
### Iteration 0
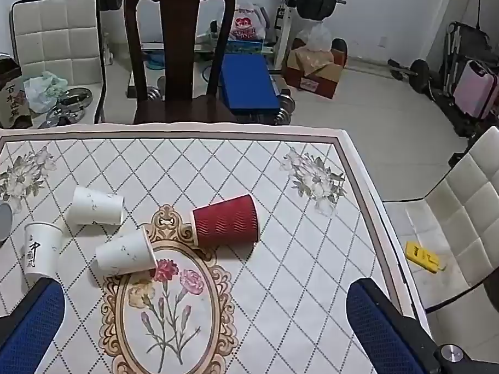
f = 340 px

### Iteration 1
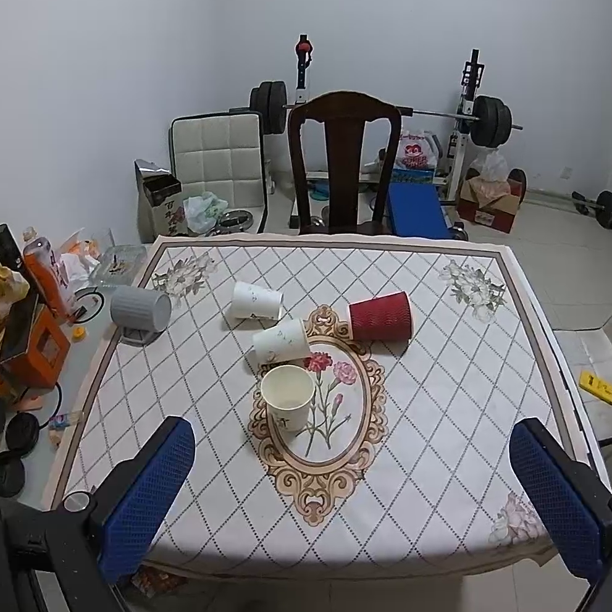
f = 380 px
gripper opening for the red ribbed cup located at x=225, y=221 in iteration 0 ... 4 inches
